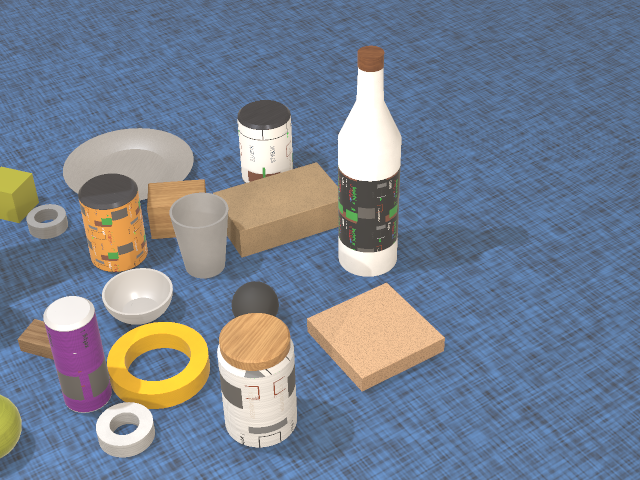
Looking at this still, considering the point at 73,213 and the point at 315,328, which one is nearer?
the point at 315,328

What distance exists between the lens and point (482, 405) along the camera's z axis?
114.0 cm

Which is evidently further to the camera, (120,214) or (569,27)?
(569,27)

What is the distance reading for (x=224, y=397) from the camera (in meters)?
1.073

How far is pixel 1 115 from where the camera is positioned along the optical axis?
162.8 cm

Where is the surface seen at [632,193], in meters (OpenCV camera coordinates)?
(0.438, -0.065, 1.439)

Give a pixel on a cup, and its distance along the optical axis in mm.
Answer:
(204, 240), 1265 mm

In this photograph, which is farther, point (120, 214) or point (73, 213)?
point (73, 213)

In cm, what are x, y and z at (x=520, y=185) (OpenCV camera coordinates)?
(28.5, -7.7, 145.8)

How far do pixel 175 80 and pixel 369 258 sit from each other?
0.586 m

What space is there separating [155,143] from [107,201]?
296 mm

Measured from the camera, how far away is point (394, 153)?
3.961ft

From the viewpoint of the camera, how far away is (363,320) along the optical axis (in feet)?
3.988

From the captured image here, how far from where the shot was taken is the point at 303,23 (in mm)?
1852

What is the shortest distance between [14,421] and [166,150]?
56.5 centimetres

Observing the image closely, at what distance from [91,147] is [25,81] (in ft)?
0.869

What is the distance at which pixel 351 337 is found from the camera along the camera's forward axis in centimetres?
119.4

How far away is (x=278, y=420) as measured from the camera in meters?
1.074
